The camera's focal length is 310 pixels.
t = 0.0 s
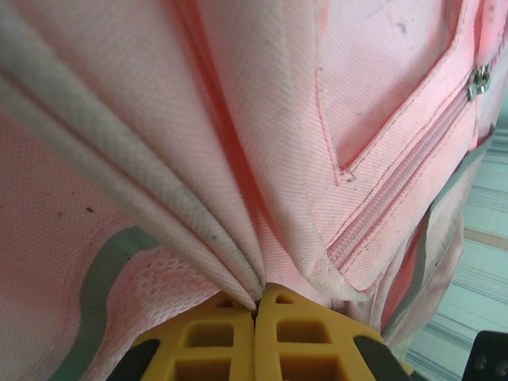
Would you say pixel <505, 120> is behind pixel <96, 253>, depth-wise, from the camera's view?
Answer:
yes
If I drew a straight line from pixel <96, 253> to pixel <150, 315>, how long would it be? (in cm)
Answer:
about 2.5 cm
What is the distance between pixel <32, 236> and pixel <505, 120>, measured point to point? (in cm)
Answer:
about 95.5 cm
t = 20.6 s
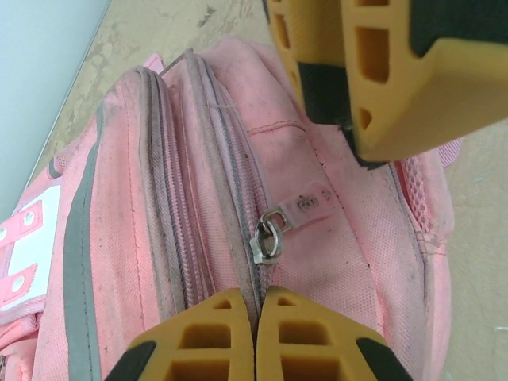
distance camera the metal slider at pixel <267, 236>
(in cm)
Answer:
about 9.3 cm
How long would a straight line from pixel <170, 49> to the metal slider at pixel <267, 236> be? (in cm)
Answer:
about 37.5 cm
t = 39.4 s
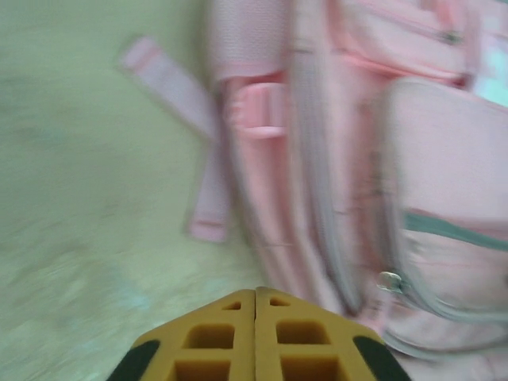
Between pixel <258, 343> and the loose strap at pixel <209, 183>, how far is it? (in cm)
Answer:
about 15.7 cm
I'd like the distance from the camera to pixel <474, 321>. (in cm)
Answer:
about 18.1 cm
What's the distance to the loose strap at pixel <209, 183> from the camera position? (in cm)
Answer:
about 21.2 cm
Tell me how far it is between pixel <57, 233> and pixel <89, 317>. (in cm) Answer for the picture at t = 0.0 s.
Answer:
about 2.7 cm
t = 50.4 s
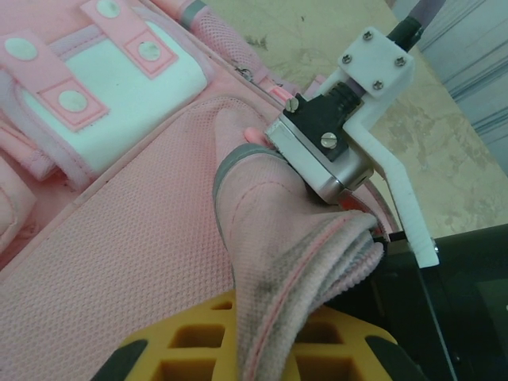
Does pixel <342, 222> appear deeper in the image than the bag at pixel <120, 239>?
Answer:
no
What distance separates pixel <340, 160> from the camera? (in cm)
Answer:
about 11.0 cm
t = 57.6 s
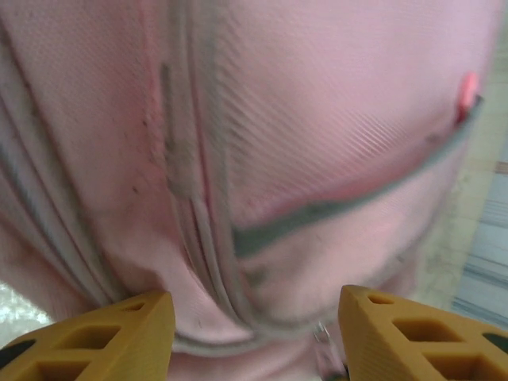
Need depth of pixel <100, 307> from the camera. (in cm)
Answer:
about 8.6 cm
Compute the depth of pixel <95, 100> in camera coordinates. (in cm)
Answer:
about 7.0 cm
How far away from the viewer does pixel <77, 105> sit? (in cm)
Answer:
about 6.9 cm
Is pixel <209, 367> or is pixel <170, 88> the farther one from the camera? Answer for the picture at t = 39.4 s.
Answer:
pixel <170, 88>
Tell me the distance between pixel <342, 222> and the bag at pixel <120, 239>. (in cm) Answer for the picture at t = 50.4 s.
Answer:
about 11.6 cm
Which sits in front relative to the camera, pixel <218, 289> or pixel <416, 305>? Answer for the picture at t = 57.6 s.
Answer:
pixel <416, 305>
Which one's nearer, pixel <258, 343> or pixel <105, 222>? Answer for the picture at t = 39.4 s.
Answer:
pixel <258, 343>
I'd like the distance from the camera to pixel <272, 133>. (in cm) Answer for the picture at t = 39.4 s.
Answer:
about 18.8 cm
